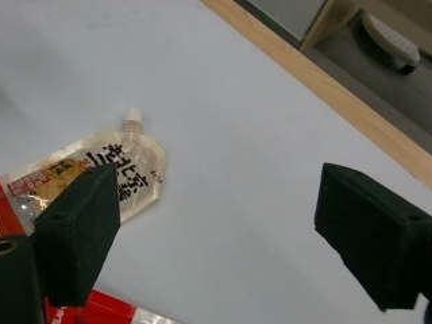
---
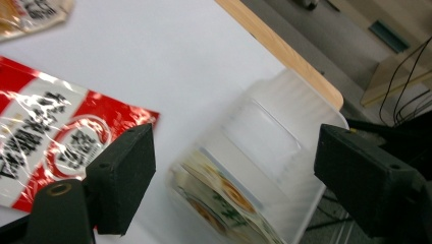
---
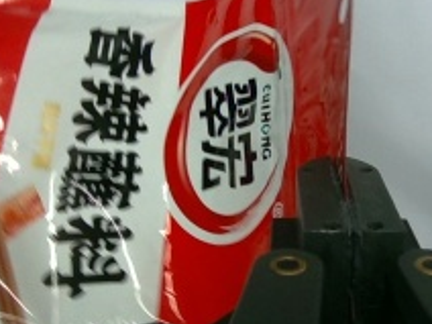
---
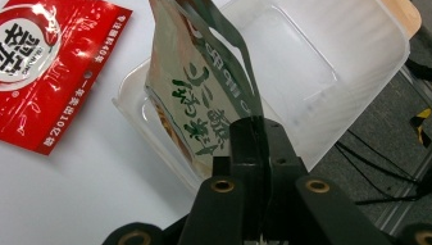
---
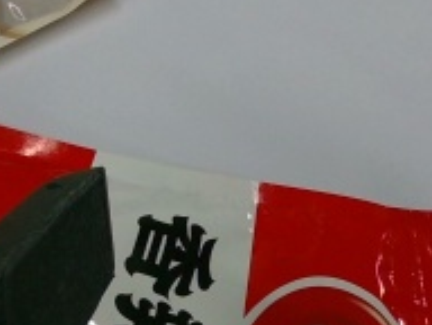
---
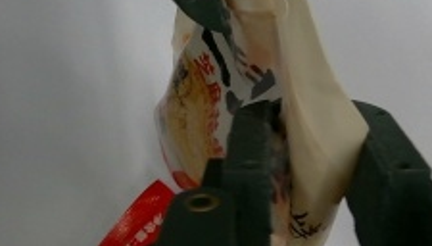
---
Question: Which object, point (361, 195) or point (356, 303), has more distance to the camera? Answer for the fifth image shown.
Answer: point (361, 195)

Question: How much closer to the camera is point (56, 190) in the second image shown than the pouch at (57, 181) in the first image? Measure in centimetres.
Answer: 17.5 cm

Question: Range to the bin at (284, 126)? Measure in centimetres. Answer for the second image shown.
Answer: 37.7 cm

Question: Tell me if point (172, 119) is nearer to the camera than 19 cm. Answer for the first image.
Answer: no

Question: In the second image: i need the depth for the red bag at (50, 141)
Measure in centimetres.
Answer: 25.5 cm

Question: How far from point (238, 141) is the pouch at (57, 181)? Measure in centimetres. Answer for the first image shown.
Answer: 19.1 cm

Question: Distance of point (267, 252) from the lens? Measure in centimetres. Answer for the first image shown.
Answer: 27.7 cm

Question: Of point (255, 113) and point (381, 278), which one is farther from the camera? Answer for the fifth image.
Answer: point (255, 113)

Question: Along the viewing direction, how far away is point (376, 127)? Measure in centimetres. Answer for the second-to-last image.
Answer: 19.8 cm

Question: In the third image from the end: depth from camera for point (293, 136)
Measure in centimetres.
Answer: 29.6 cm

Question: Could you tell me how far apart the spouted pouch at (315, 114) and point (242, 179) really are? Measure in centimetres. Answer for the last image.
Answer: 1.9 cm

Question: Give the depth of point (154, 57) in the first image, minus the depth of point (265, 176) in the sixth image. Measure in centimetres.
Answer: 30.0 cm

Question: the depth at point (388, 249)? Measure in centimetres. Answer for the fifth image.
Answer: 16.3 cm

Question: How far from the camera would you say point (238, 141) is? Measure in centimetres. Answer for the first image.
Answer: 33.6 cm

